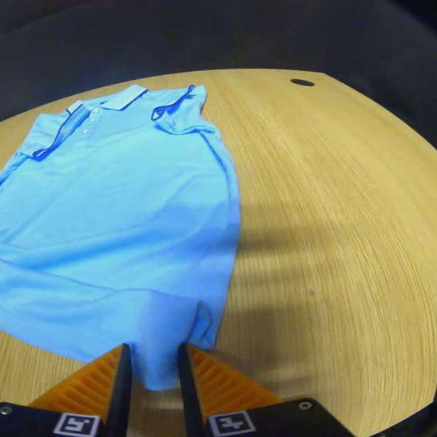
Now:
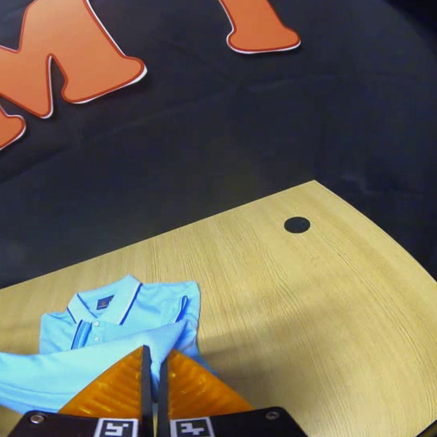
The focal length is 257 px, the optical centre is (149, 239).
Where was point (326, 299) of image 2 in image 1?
[321, 117]
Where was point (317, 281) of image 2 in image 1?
[313, 108]
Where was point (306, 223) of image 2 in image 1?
[312, 83]
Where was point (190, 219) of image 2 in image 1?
[201, 69]
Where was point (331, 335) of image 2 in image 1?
[328, 134]
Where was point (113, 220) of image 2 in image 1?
[130, 56]
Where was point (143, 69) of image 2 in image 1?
out of view
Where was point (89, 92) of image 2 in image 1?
out of view
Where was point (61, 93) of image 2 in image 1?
out of view
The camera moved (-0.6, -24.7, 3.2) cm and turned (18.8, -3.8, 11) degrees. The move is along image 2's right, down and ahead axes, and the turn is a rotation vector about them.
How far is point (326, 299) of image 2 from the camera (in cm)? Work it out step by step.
Match in image 1: (321, 117)
Lens distortion: too large to triangulate
Depth by eye ~ 28.4 cm
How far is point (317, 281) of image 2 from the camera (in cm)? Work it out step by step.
Match in image 1: (313, 108)
Lens distortion: too large to triangulate
Depth by eye ~ 31.4 cm
